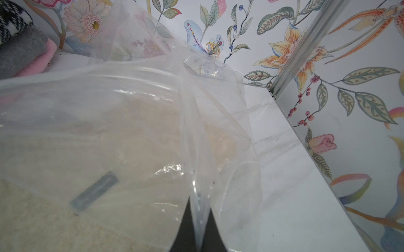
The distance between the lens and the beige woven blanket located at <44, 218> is 14.7 cm.
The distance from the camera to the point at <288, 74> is 51.5 cm.
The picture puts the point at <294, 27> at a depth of 43.8 cm.
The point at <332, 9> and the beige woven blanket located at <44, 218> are 70.5 cm apart.
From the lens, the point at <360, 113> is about 32.5 cm away.
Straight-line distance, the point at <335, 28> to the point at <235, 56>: 27.7 cm.
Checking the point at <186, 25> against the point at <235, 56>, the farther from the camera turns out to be the point at <235, 56>.
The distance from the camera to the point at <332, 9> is 39.2 cm.
